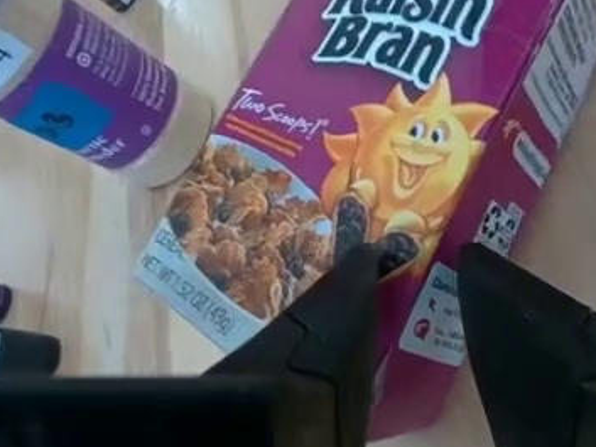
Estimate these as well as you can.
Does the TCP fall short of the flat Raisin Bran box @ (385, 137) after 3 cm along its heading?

no

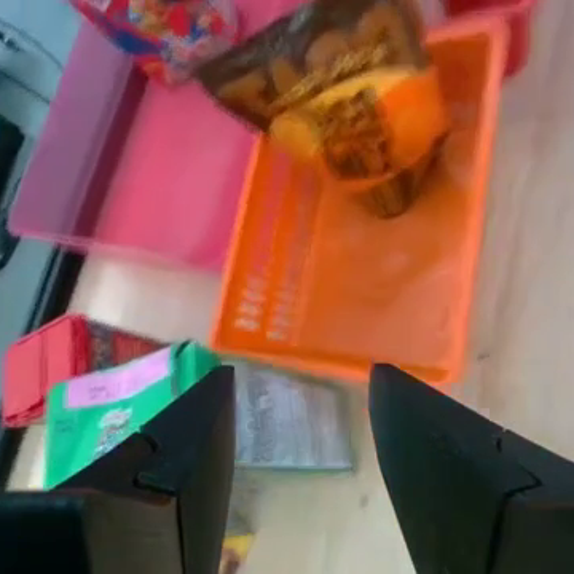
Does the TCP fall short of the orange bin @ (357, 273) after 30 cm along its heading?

no

